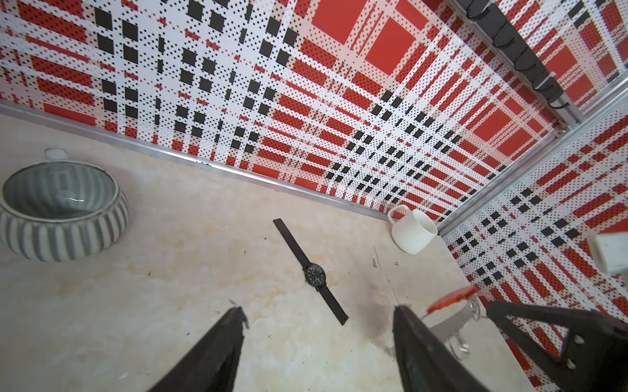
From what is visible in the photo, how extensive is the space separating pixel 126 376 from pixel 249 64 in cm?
43.2

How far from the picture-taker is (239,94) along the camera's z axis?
1.404 feet

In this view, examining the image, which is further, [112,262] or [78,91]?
[78,91]

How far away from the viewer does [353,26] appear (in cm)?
37.6

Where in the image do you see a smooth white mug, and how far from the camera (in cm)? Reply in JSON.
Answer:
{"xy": [412, 231], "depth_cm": 57.5}

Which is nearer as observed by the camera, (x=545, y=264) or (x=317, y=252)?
(x=317, y=252)

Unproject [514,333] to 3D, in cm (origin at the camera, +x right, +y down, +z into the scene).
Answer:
(19.6, 13.0, 22.0)

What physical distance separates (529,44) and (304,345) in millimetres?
661

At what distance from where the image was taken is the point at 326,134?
1.713 ft

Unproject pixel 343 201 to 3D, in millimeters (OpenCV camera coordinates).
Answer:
(77, 22, 650)

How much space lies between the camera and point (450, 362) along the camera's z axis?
0.213ft

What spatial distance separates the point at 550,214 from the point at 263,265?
2.504 ft

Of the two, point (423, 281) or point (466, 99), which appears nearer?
point (466, 99)

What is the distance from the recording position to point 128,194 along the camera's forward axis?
34.2 cm

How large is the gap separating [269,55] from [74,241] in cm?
36.2

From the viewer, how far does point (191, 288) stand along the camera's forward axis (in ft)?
0.984

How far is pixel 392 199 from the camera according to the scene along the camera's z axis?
72.1 cm

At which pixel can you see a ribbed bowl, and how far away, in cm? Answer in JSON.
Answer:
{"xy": [61, 210], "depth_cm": 26.1}

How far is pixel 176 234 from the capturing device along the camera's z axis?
0.338 m
